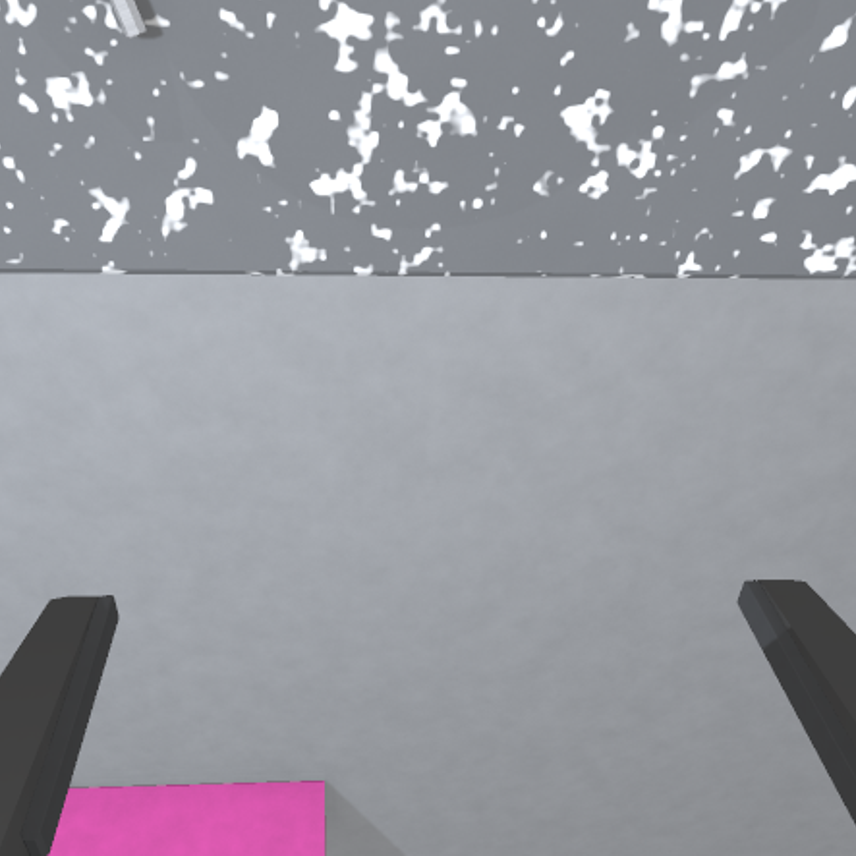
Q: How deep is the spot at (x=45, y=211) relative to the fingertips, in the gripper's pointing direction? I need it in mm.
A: Moving straight along its axis, the tool tip reaches the level of the spot at (x=45, y=211) after 96 mm.
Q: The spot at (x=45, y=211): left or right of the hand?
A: To bring the tool in line with the spot at (x=45, y=211), nudge it left.
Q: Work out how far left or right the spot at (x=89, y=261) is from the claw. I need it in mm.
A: The arm's lateral step to align the jaws with the spot at (x=89, y=261) is 68 mm left.
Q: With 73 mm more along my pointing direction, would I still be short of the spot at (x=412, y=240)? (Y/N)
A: Y
